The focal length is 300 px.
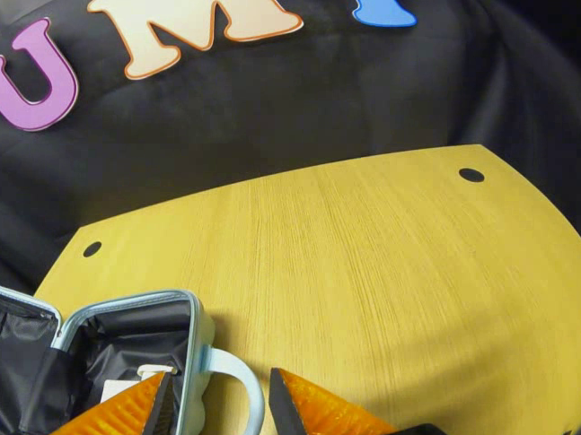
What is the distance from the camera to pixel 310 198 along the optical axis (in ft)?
1.83

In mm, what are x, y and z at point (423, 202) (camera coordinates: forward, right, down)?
(483, 242, -39)

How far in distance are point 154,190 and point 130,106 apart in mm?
272

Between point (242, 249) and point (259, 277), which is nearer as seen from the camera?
point (259, 277)

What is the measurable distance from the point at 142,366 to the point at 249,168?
0.56 m

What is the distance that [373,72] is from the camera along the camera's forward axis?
0.58 meters

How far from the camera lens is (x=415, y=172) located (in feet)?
1.88

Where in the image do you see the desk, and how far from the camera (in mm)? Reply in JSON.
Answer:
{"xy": [361, 269], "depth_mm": 382}

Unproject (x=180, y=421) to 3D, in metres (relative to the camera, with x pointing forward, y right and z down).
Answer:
(0.172, -0.082, 0.195)

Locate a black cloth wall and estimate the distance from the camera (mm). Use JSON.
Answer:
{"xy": [217, 126], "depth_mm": 632}

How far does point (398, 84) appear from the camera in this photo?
1.959 ft

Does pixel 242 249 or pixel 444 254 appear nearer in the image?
pixel 444 254

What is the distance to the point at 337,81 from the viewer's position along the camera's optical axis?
1.938 ft

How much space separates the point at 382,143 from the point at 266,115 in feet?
0.96

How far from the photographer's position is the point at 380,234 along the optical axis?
0.43m

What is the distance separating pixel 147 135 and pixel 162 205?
212 mm

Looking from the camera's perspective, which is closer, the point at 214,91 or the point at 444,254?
the point at 444,254

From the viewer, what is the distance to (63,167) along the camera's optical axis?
62.0cm

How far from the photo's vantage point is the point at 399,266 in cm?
37.3
